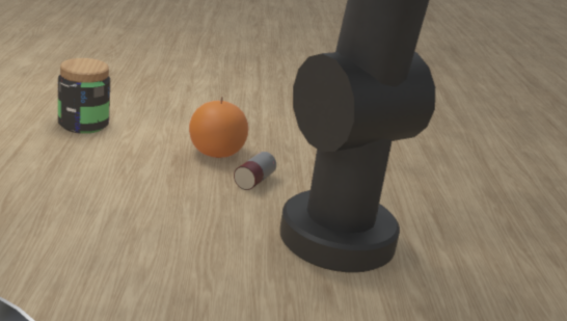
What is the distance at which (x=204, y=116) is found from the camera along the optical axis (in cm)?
96.8

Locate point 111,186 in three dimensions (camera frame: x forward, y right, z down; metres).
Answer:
(0.891, -0.217, 0.033)

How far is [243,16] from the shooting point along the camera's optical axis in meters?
1.770

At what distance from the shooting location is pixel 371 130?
72.7 cm

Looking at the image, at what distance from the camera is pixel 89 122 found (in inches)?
39.79

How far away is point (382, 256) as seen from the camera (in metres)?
0.795

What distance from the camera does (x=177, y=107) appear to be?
1.160 meters

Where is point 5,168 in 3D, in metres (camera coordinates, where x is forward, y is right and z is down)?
(0.895, -0.356, 0.011)

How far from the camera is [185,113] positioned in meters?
1.141

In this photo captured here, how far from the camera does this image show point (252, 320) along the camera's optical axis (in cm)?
69.2

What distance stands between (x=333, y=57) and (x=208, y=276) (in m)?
0.260
